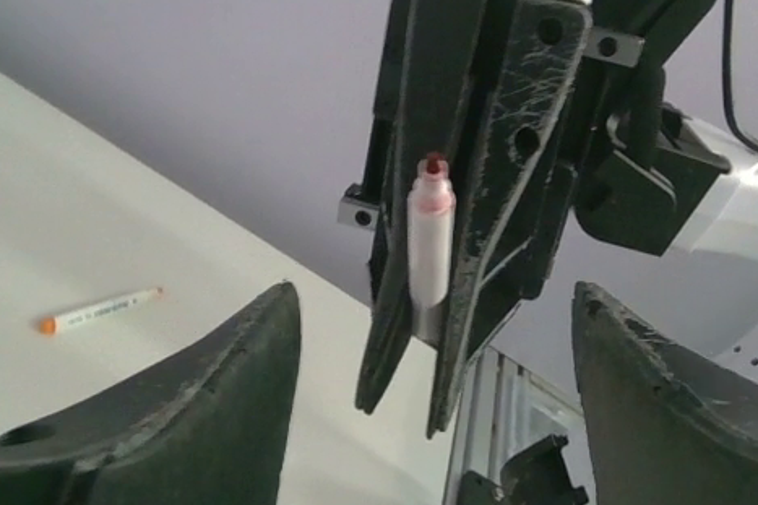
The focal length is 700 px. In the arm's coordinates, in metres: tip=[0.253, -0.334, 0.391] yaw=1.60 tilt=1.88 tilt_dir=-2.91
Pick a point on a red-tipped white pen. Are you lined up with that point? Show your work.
Red-tipped white pen: pixel (432, 194)
Spot straight below the gripper: below the picture
Error right in the picture ≈ -0.005 m
Error up in the picture ≈ 0.032 m
Picture right, in the arm's axes = (cos(yaw), sin(yaw)) = (cos(1.60), sin(1.60)) = (-0.029, 1.000)
Picture up, in the arm's axes = (-sin(yaw), cos(yaw)) = (-1.000, -0.029)
Move = error right × picture right + error up × picture up = -0.005 × (-0.029, 1.000) + 0.032 × (-1.000, -0.029) = (-0.032, -0.006) m
New position = tip + move = (0.253, -0.334) + (-0.032, -0.006) = (0.221, -0.340) m
Length of the move = √((-0.032)² + (-0.006)²) = 0.033 m
Lined up (within 0.02 m)? 0.033 ≥ 0.02, so no
